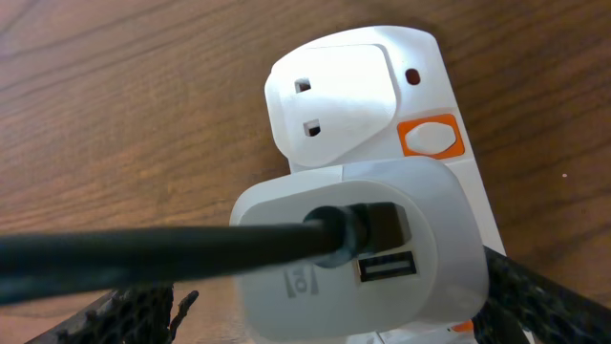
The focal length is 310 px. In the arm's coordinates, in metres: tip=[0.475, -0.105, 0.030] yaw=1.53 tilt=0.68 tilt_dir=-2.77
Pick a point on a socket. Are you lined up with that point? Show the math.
Socket: at (333, 86)
Going straight down, the gripper lands at: (301, 284)
Offset right in the picture ≈ 0.007 m
Offset up in the picture ≈ 0.068 m
Picture right, in the arm's axes = (cos(yaw), sin(yaw)) = (cos(1.53), sin(1.53)) = (0.041, 0.999)
Picture up, in the arm's axes = (-sin(yaw), cos(yaw)) = (-0.999, 0.041)
Move = offset right × picture right + offset up × picture up = 0.007 × (0.041, 0.999) + 0.068 × (-0.999, 0.041) = (-0.068, 0.010) m
Target = tip + move = (0.475, -0.105) + (-0.068, 0.010) = (0.407, -0.095) m
Length of the move = √((-0.068)² + 0.010²) = 0.069 m
Lined up (within 0.02 m)? 0.069 ≥ 0.02, so no
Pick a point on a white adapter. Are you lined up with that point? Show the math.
White adapter: at (353, 253)
Going straight down, the gripper lands at: (301, 284)
Offset right in the picture ≈ 0.023 m
Offset up in the picture ≈ 0.013 m
Picture right, in the arm's axes = (cos(yaw), sin(yaw)) = (cos(1.53), sin(1.53)) = (0.041, 0.999)
Picture up, in the arm's axes = (-sin(yaw), cos(yaw)) = (-0.999, 0.041)
Move = offset right × picture right + offset up × picture up = 0.023 × (0.041, 0.999) + 0.013 × (-0.999, 0.041) = (-0.012, 0.024) m
Target = tip + move = (0.475, -0.105) + (-0.012, 0.024) = (0.463, -0.081) m
Length of the move = √((-0.012)² + 0.024²) = 0.027 m
Lined up (within 0.02 m)? 0.027 ≥ 0.02, so no
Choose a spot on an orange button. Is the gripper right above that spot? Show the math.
Orange button: at (431, 139)
Going straight down, the gripper lands at: (301, 284)
Offset right in the picture ≈ 0.040 m
Offset up in the picture ≈ 0.048 m
Picture right, in the arm's axes = (cos(yaw), sin(yaw)) = (cos(1.53), sin(1.53)) = (0.041, 0.999)
Picture up, in the arm's axes = (-sin(yaw), cos(yaw)) = (-0.999, 0.041)
Move = offset right × picture right + offset up × picture up = 0.040 × (0.041, 0.999) + 0.048 × (-0.999, 0.041) = (-0.046, 0.042) m
Target = tip + move = (0.475, -0.105) + (-0.046, 0.042) = (0.429, -0.063) m
Length of the move = √((-0.046)² + 0.042²) = 0.062 m
Lined up (within 0.02 m)? 0.062 ≥ 0.02, so no
